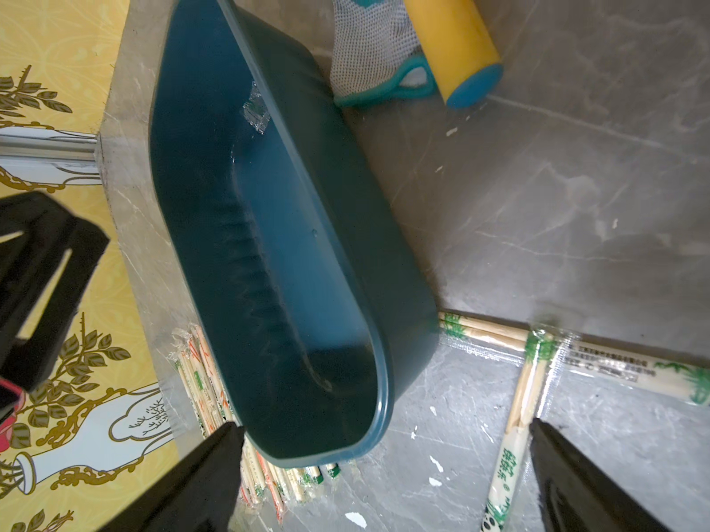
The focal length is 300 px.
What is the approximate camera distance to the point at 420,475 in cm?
19.7

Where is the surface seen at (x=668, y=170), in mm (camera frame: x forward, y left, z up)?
(98, -111, 32)

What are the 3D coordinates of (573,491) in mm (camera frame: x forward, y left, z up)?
(68, -52, -50)

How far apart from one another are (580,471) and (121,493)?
800 mm

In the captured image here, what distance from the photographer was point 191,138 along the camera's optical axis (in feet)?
0.766

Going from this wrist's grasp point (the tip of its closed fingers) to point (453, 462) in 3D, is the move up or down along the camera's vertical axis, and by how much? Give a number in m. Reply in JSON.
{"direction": "down", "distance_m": 0.060}

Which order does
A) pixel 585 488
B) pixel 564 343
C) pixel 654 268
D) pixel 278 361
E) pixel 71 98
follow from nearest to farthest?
pixel 585 488 → pixel 654 268 → pixel 564 343 → pixel 278 361 → pixel 71 98

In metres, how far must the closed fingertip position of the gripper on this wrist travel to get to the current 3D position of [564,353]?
0.093

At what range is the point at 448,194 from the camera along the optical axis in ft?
0.499

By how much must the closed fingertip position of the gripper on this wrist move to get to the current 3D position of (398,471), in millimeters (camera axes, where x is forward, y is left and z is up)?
(116, -25, -86)

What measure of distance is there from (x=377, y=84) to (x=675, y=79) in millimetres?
126

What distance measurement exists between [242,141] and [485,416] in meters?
0.254

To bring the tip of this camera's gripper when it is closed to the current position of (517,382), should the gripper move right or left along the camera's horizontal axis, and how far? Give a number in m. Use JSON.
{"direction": "right", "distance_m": 0.075}

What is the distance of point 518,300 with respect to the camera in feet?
0.451

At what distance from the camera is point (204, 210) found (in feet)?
0.822

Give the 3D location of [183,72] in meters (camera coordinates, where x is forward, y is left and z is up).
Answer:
(0.204, 0.112, 0.119)

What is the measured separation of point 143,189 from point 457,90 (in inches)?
20.12

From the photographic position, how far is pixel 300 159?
0.405ft

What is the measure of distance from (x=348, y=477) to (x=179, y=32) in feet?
1.046

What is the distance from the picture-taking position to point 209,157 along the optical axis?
0.815 feet

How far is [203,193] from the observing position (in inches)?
9.90

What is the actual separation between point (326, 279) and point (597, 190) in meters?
0.161

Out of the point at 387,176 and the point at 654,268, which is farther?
the point at 387,176

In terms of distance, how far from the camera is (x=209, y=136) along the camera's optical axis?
24.1cm

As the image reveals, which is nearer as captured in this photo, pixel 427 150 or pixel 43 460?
pixel 427 150

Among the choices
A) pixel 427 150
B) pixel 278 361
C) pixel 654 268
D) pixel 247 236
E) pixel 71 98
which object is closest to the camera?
pixel 654 268

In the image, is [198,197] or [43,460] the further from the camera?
[43,460]
